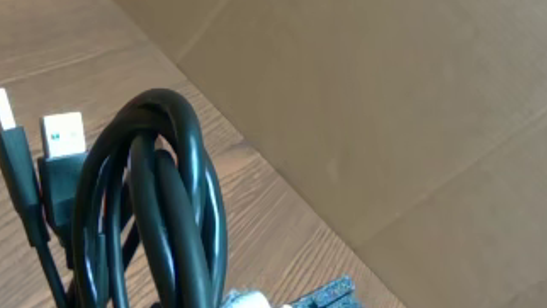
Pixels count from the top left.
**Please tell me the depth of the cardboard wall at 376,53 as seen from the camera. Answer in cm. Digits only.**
71.2

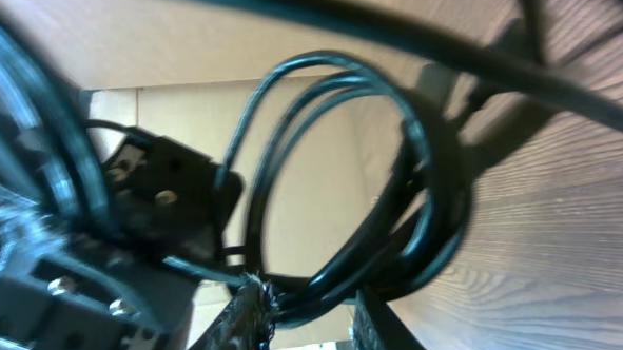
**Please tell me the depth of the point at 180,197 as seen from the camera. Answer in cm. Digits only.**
15.7

